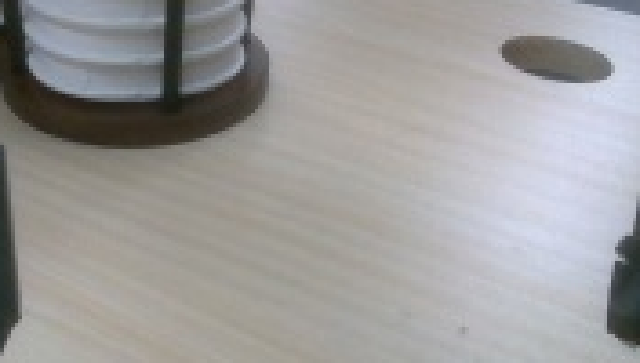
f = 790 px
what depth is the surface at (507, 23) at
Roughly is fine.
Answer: 38 cm.
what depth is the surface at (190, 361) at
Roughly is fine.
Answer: 20 cm.
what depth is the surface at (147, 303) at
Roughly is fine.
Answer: 21 cm.
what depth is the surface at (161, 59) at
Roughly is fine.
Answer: 27 cm.
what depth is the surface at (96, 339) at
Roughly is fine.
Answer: 20 cm.
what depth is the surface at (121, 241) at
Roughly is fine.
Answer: 23 cm.
